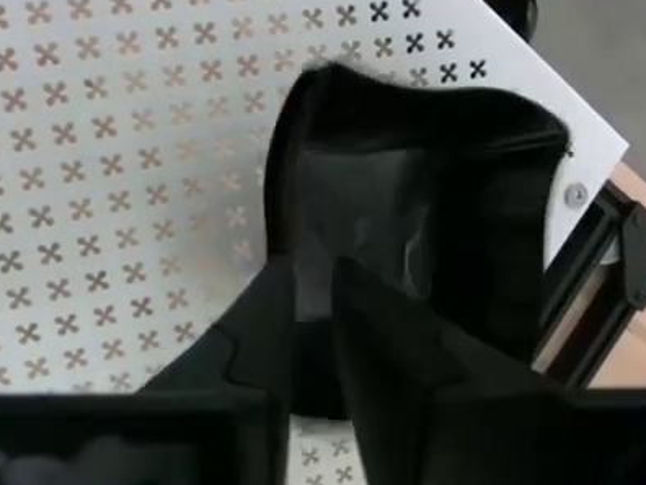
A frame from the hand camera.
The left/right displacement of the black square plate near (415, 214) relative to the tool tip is 1.4 inches right.
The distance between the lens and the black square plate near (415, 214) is 6.9 inches.
